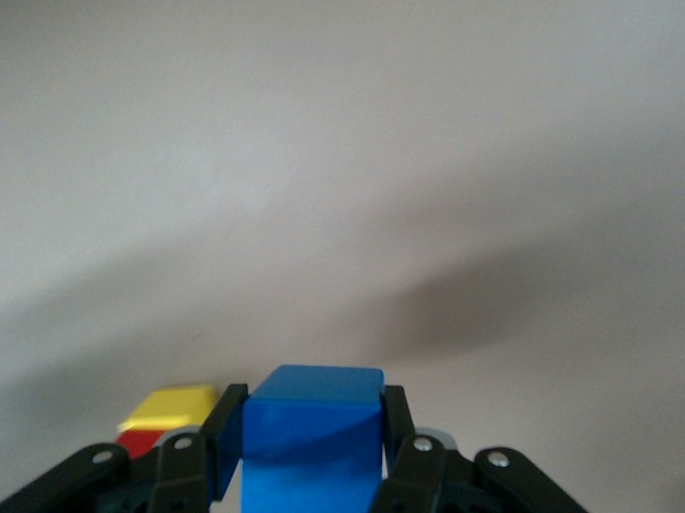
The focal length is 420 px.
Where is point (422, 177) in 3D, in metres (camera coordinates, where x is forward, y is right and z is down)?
(0.302, 0.056, -0.059)

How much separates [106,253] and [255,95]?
173 millimetres

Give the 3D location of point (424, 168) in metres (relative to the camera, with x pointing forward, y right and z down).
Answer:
(0.301, 0.057, -0.065)

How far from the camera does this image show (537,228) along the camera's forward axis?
0.304 m

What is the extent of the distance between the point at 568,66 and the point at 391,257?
0.589 ft

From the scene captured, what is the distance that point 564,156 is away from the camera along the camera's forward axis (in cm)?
29.3

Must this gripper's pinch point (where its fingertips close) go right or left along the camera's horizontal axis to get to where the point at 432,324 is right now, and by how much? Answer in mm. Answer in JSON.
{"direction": "right", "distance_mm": 79}

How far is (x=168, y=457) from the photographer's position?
4.30 inches

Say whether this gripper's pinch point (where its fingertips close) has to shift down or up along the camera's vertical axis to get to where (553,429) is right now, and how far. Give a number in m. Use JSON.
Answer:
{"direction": "down", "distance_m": 0.079}

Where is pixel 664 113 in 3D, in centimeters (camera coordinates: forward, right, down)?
(28.3, 22.0, -10.0)

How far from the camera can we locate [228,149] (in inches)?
12.10

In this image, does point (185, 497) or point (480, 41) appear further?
point (480, 41)

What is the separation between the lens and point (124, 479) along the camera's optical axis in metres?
0.106

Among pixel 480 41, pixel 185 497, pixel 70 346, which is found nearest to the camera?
pixel 185 497

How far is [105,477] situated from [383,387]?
0.297 ft

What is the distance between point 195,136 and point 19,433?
0.312m

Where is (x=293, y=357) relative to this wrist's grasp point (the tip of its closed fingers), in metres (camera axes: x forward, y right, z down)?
(0.172, -0.031, 0.021)

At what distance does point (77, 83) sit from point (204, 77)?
0.098 metres

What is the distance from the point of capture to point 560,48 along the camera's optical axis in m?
0.280

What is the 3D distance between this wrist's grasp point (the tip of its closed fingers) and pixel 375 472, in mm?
36

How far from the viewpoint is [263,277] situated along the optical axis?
12.78 inches

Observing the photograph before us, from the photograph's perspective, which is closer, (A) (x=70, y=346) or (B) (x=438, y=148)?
(B) (x=438, y=148)

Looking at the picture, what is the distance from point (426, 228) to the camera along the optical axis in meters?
0.309

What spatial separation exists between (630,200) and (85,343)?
443mm

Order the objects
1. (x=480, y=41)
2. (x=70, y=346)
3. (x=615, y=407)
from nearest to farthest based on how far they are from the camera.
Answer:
(x=480, y=41) < (x=615, y=407) < (x=70, y=346)

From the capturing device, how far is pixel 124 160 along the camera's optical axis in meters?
0.314

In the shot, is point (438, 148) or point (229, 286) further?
point (229, 286)
